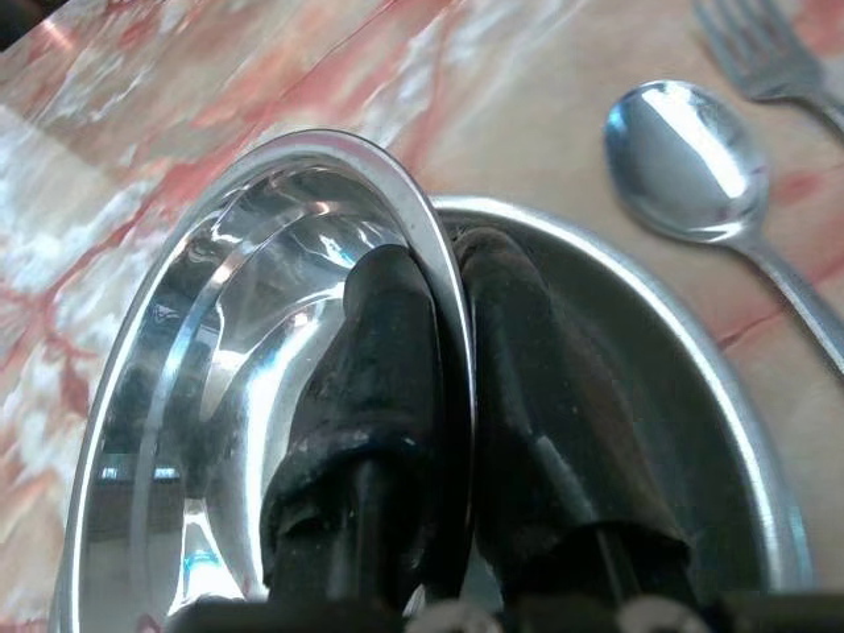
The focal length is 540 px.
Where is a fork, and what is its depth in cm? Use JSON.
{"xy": [772, 48], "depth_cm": 16.4}
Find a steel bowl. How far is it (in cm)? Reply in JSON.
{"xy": [249, 356], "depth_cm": 16.5}
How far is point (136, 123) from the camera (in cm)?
39.4
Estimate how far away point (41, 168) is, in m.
0.437
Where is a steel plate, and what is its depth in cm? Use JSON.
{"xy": [686, 383], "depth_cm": 12.2}
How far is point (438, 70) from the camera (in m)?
0.246
